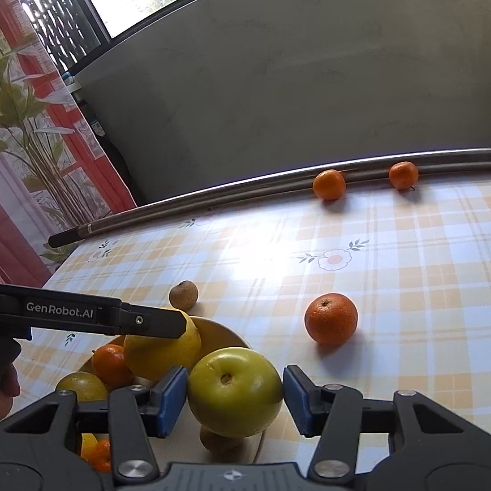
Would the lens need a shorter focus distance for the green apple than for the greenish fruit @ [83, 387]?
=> yes
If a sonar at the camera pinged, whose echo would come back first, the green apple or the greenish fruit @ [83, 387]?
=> the green apple
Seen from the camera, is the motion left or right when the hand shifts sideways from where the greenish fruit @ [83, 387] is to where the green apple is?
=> right
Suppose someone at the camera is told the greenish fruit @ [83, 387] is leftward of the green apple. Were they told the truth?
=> yes
